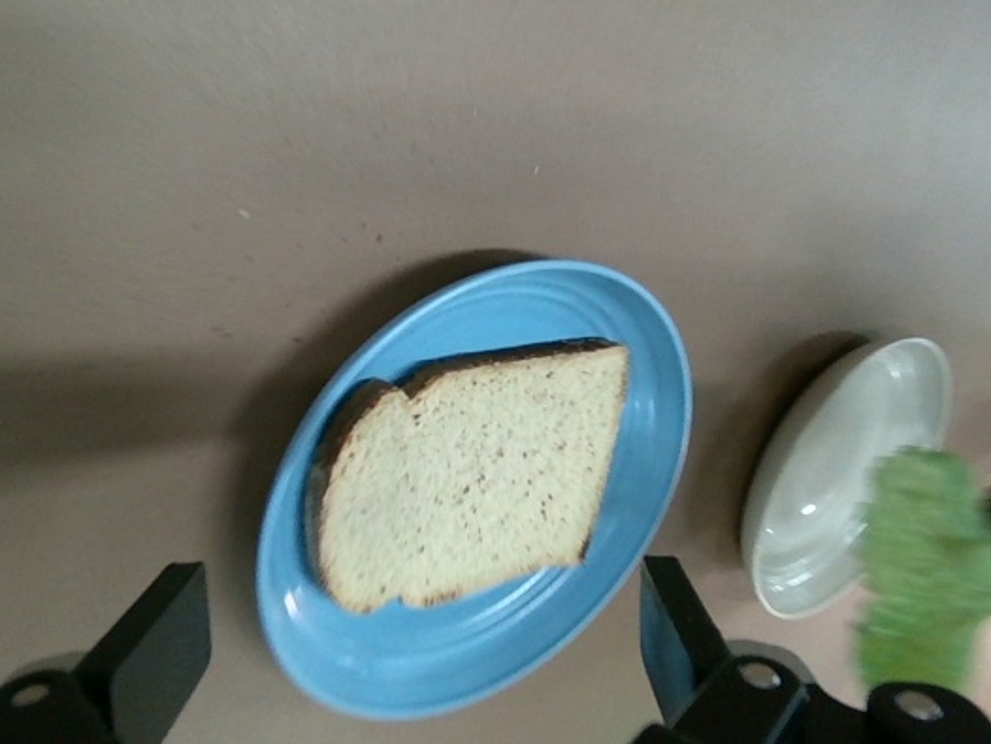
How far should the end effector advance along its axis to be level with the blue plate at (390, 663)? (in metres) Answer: 0.126 m
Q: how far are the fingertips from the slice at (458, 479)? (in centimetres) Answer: 11.9 cm
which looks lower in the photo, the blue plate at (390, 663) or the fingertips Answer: the blue plate at (390, 663)
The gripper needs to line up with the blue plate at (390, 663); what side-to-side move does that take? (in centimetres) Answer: left: 2.5 cm
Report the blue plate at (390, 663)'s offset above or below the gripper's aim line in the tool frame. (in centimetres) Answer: down: 9.9 cm
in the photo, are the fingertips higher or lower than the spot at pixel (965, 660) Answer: higher
